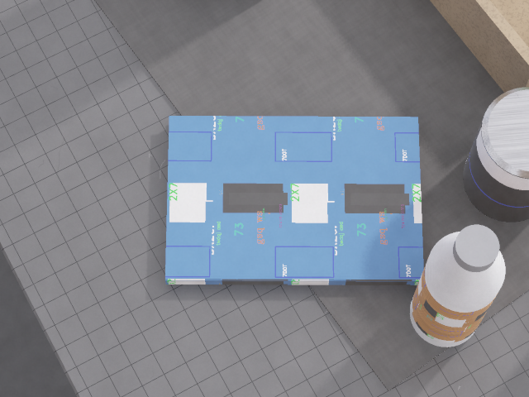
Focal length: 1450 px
Straight-line distance, the surface at (364, 179) to the bottle located at (457, 286) in cm?
Just about 18.6 cm.

distance camera the book located at (293, 201)
Measure in cm.
116.6 cm or so.

please estimate depth for the surface at (364, 179)
Measure in cm.
That's 117.2 cm.

What depth would a depth sensor at the camera report for the bottle located at (457, 286) in cm?
Looks like 101.1 cm.

If I'm looking through this camera, how far away is the surface at (291, 151) in cm?
Roughly 118.0 cm from the viewpoint.

How far off is the surface at (528, 144) from whoever took this picture in cm?
Roughly 107.9 cm.

Tell me how far into the scene the surface at (321, 131) sits, measured from the camera. Measure in cm.
About 118.6 cm from the camera.

